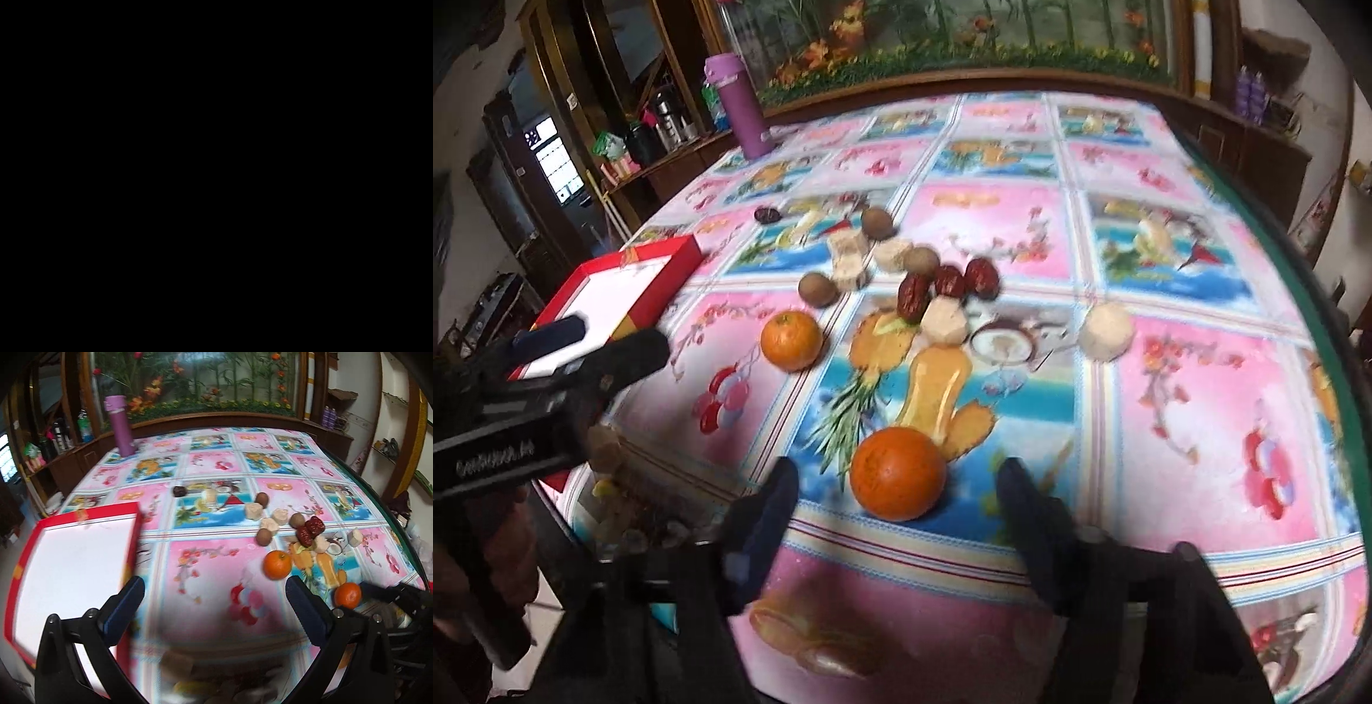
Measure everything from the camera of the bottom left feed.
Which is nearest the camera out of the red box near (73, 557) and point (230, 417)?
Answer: red box near (73, 557)
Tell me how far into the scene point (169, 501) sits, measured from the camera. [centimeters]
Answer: 27.1
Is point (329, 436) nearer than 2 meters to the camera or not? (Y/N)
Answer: Y
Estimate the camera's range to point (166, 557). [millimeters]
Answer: 197
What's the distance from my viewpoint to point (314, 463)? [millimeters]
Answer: 386
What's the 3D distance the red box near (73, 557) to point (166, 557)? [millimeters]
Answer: 157
